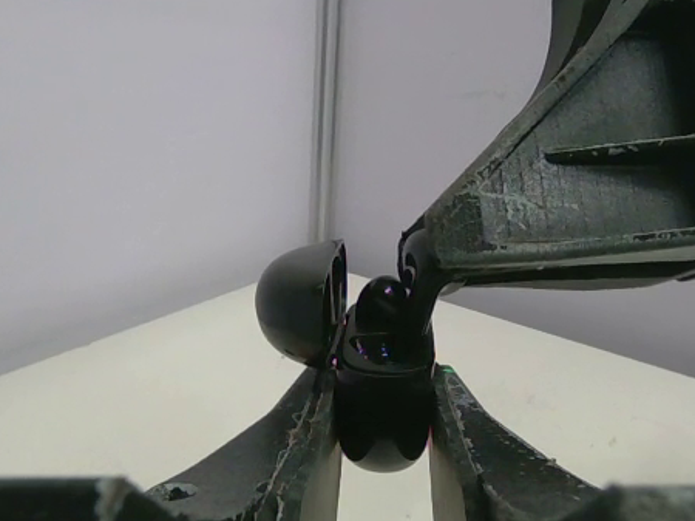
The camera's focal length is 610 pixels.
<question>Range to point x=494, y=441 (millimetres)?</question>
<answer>That's 92 mm.</answer>
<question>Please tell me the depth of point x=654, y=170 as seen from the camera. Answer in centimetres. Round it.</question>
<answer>Somewhere near 14 cm.</answer>
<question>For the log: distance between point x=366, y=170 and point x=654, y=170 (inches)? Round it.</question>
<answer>Straight line: 32 in.</answer>
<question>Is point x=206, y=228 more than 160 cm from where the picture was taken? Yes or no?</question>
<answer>No.</answer>
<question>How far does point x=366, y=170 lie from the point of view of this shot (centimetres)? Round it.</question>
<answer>Depth: 95 cm.</answer>
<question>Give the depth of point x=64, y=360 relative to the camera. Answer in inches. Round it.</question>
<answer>About 25 in.</answer>
